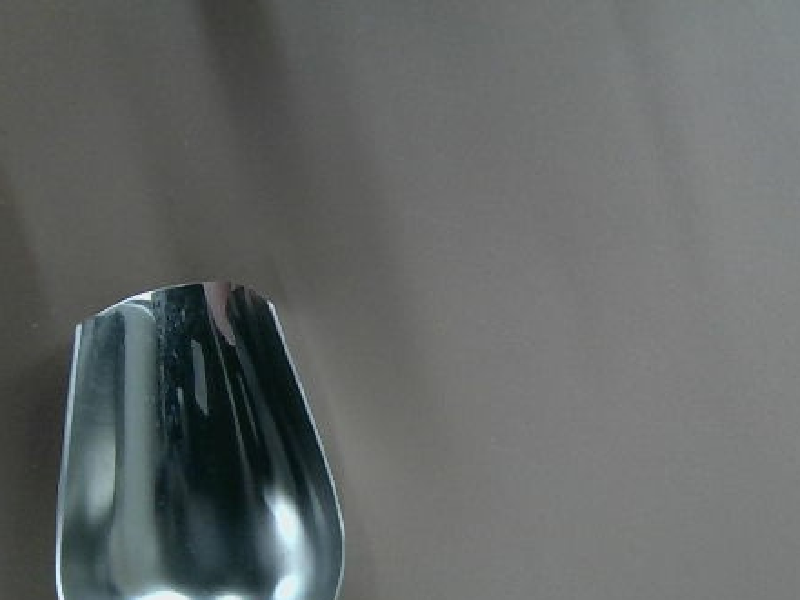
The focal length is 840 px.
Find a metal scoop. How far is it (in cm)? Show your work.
Pixel: (199, 548)
Endpoints: (57, 555), (342, 555)
Size in pixels = 342 − 57 = 285 px
Actual size ≈ 9.7 cm
Depth = focal length × actual size ÷ size in pixels = 840 × 9.7 ÷ 285 = 28.6 cm
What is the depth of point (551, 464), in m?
0.34
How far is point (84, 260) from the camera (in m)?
0.32
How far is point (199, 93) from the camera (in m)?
0.32
